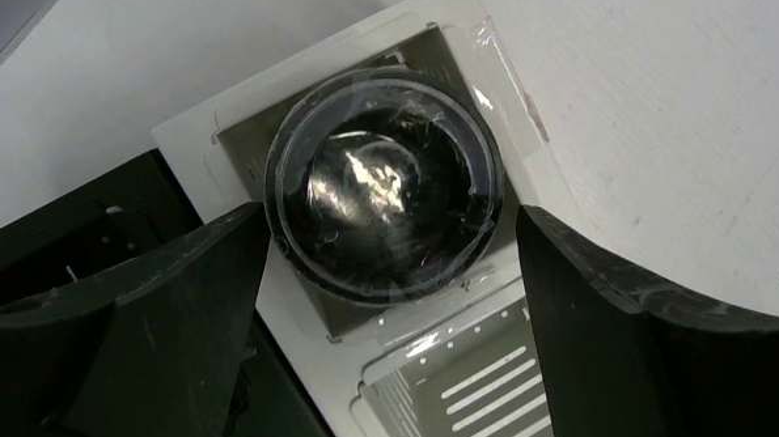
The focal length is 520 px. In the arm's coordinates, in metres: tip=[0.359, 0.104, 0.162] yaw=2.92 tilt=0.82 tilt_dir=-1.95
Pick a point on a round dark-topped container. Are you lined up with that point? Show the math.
Round dark-topped container: at (382, 182)
Going straight down, the gripper lands at: (390, 215)
Offset right in the image ~ -0.005 m
Offset up in the image ~ 0.012 m
Image right, in the arm's axes = (cos(yaw), sin(yaw)) = (cos(2.92), sin(2.92)) = (-0.976, 0.220)
Image up, in the arm's axes = (-sin(yaw), cos(yaw)) = (-0.220, -0.976)
Move = offset right * image right + offset up * image up = -0.005 * (-0.976, 0.220) + 0.012 * (-0.220, -0.976) = (0.002, -0.013) m
Target = tip + move = (0.359, 0.104) + (0.002, -0.013) = (0.361, 0.091) m
Distance to move = sqrt(0.002**2 + (-0.013)**2) = 0.013 m
Lined up (within 0.02 m)? 0.013 < 0.02, so yes
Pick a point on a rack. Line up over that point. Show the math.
Rack: at (432, 397)
Going straight down, the gripper lands at: (390, 215)
Offset right in the image ~ 0.020 m
Offset up in the image ~ -0.076 m
Image right, in the arm's axes = (cos(yaw), sin(yaw)) = (cos(2.92), sin(2.92)) = (-0.976, 0.220)
Image up, in the arm's axes = (-sin(yaw), cos(yaw)) = (-0.220, -0.976)
Move = offset right * image right + offset up * image up = 0.020 * (-0.976, 0.220) + (-0.076) * (-0.220, -0.976) = (-0.003, 0.079) m
Target = tip + move = (0.359, 0.104) + (-0.003, 0.079) = (0.356, 0.183) m
Distance to move = sqrt((-0.003)**2 + 0.079**2) = 0.079 m
Lined up before moving (within 0.02 m)? 0.079 >= 0.02, so no
